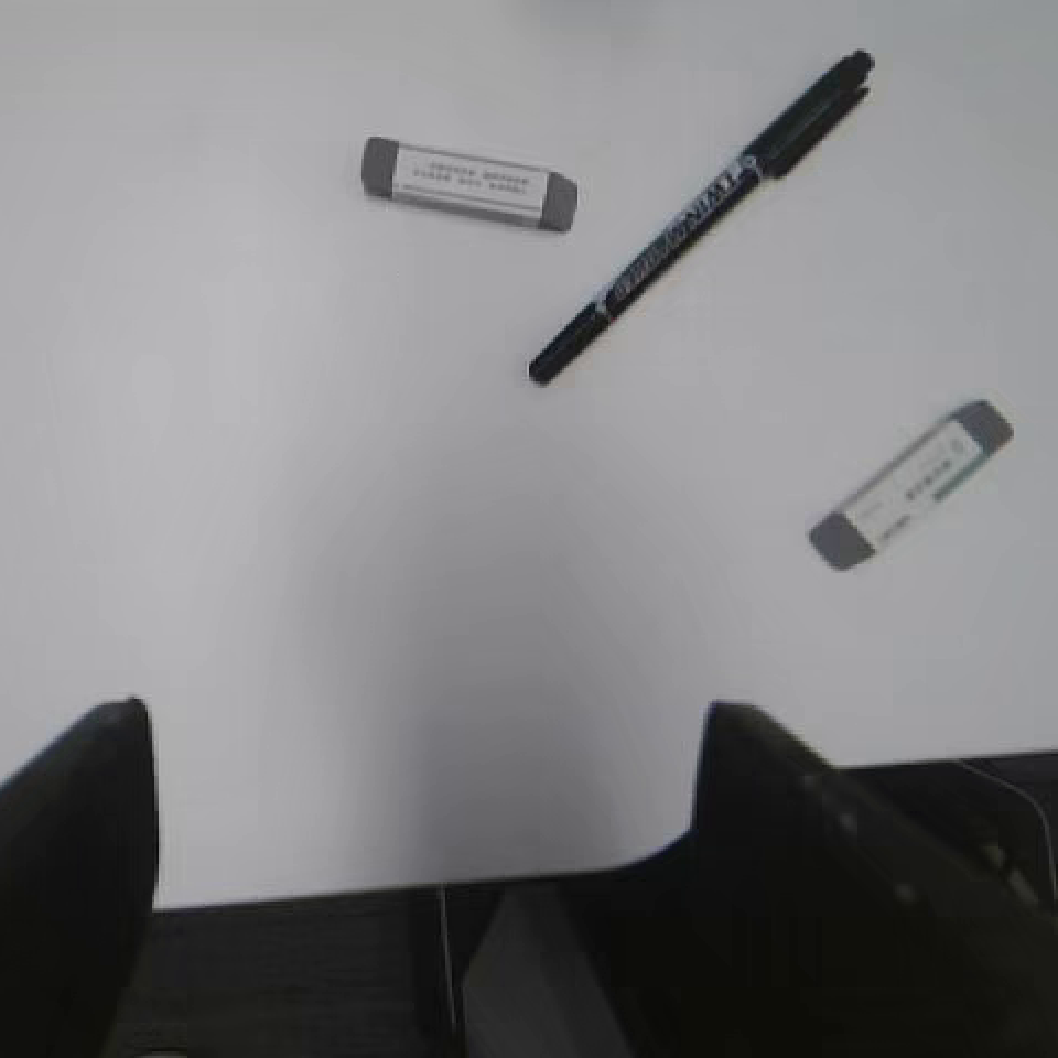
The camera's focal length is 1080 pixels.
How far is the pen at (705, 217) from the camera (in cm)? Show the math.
Physical size ≈ 13.8 cm
Edge pixels: (535, 383), (871, 58)
Apparent size = √((871 − 535)² + (383 − 58)²) = 467 px
Depth = focal length × physical size / apparent size = 1080 × 13.8 / 467 = 31.9 cm
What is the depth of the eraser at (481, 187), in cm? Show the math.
Physical size ≈ 6.5 cm
Edge pixels: (362, 164), (576, 206)
Apparent size = √((576 − 362)² + (206 − 164)²) = 218 px
Depth = focal length × physical size / apparent size = 1080 × 6.5 / 218 = 32.2 cm
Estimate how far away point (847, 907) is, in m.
0.084
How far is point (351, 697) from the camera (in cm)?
32.8
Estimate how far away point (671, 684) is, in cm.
33.0
